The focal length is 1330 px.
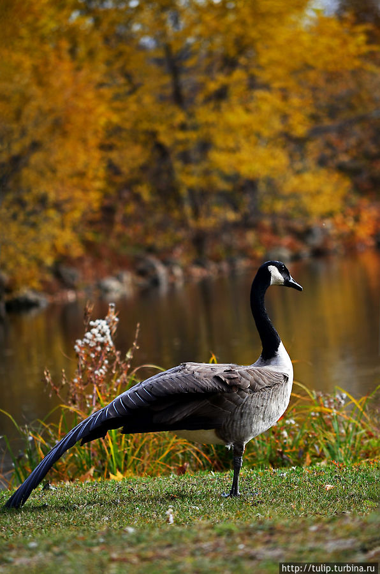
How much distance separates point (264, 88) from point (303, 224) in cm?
777

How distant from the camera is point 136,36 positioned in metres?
64.1

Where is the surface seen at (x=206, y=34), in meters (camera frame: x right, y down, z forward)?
(0.73, -11.31, 59.78)

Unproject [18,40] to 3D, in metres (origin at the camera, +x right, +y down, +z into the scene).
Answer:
(-6.15, -8.81, 47.66)

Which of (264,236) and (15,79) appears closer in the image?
(15,79)

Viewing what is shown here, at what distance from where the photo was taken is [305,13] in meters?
63.0

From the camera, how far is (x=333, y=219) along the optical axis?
75.4 m

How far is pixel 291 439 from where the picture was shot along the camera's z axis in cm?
1479

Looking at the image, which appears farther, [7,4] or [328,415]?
[7,4]

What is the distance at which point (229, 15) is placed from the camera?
59719 mm

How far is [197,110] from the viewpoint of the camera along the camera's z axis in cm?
6262

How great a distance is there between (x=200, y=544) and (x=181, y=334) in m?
26.0

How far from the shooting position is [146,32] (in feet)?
205

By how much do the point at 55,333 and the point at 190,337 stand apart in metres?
6.27

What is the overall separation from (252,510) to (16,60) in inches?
1523

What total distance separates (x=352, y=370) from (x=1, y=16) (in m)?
24.9

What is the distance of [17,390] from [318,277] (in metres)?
27.2

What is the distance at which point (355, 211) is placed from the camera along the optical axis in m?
76.9

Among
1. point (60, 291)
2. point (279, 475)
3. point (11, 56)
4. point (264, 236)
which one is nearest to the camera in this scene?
point (279, 475)

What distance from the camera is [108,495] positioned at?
35.9 feet

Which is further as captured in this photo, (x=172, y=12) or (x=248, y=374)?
(x=172, y=12)

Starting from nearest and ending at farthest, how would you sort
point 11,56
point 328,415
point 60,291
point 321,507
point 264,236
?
point 321,507 < point 328,415 < point 11,56 < point 60,291 < point 264,236

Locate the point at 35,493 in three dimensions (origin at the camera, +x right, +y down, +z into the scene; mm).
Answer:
(-1360, 1814, 11719)
